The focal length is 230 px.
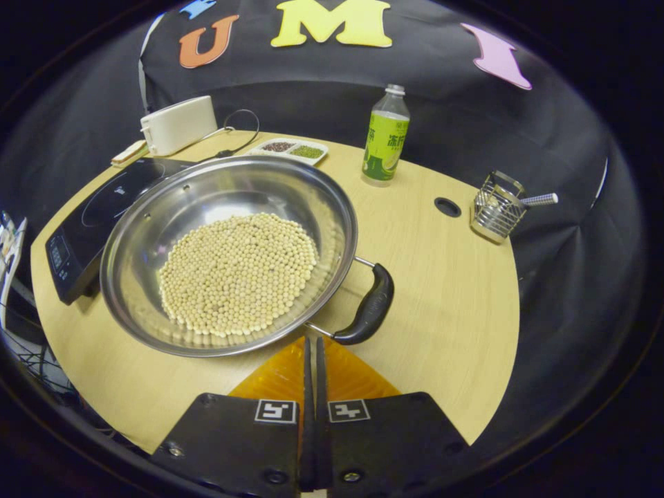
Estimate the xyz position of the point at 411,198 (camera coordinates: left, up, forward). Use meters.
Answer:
(-0.150, 0.107, 0.385)

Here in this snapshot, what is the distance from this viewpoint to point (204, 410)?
0.165 feet

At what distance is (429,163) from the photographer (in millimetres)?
573

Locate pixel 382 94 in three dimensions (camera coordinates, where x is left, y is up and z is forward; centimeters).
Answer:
(-15.0, 47.5, 45.3)

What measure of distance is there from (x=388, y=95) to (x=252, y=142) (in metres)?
0.393

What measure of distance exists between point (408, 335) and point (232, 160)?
318 millimetres

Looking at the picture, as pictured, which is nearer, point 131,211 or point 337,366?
point 337,366

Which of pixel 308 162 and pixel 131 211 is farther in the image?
pixel 308 162

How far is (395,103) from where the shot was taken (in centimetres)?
26.7

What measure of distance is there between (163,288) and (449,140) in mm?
719

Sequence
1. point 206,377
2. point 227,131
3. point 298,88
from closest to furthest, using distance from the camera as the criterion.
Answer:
point 206,377, point 298,88, point 227,131

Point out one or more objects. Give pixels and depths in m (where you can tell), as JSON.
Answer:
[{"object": "cooktop", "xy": [94, 214]}, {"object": "wire holder", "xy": [496, 207]}, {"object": "table", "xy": [454, 297], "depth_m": 0.248}, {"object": "pot", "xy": [229, 252], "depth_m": 0.236}, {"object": "bottle", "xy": [386, 138], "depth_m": 0.310}]

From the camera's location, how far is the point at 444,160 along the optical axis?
544mm

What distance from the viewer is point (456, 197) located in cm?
41.2

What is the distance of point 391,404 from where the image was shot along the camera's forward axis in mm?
64

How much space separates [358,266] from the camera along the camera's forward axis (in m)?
0.271

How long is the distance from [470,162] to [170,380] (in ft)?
2.660

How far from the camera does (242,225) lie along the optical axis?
261 mm
